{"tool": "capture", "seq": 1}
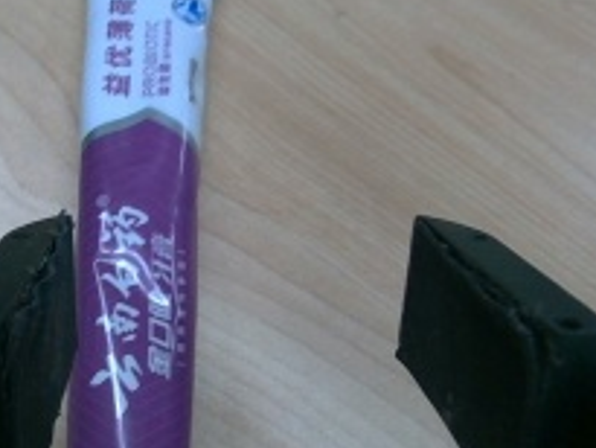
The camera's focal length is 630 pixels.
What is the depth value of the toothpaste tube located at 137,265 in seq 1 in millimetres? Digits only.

158

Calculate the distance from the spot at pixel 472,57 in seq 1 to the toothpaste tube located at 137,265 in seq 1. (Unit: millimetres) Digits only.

150

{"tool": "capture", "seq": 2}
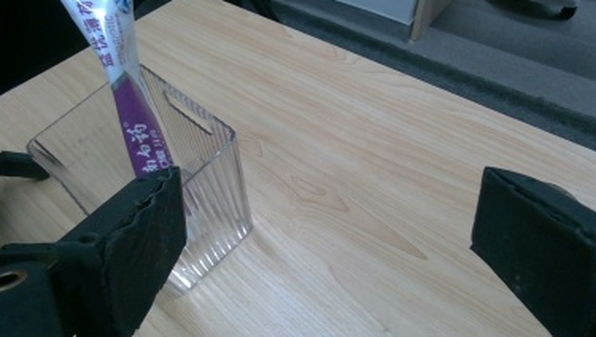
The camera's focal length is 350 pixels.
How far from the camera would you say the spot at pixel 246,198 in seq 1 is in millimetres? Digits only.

198

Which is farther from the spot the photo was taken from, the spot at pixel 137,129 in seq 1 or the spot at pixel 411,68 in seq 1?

spot at pixel 411,68 in seq 1

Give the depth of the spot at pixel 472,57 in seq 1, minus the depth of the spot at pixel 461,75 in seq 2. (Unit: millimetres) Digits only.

-1045

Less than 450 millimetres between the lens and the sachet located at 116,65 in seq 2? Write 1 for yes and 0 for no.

1

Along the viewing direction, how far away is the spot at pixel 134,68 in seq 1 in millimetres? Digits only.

185

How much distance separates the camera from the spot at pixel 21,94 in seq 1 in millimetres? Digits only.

190

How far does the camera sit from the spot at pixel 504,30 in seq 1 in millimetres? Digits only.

249

